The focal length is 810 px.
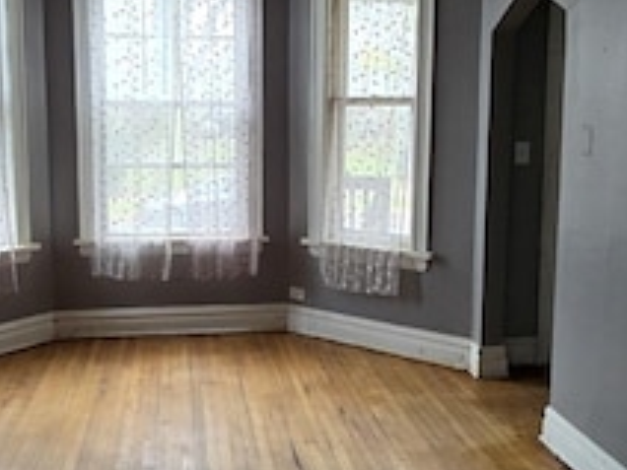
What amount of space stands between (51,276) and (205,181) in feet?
3.47

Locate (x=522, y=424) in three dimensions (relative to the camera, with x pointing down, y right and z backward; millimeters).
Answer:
(823, 894, -3655)

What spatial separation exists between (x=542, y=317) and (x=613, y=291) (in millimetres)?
1415

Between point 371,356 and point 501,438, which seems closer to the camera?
point 501,438

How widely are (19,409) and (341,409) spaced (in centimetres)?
148

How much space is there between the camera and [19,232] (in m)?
4.37

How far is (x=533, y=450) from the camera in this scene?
3.37 m

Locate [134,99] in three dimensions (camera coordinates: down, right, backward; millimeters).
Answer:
(-771, -1024, -4492)

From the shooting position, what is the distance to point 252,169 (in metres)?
4.73

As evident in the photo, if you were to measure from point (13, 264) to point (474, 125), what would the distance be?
8.41 ft

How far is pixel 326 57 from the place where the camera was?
4.52 m

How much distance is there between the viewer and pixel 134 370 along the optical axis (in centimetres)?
420

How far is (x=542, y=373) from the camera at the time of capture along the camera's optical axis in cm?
433

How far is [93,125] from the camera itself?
4473 mm

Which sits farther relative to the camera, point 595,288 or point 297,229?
point 297,229

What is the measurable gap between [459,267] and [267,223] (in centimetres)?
119

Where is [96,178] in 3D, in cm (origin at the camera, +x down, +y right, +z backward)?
(-32, -126, -455)

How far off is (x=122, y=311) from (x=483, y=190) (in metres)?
2.20

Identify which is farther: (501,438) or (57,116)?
(57,116)

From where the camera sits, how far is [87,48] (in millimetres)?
4393

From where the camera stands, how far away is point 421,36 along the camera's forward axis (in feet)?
14.0
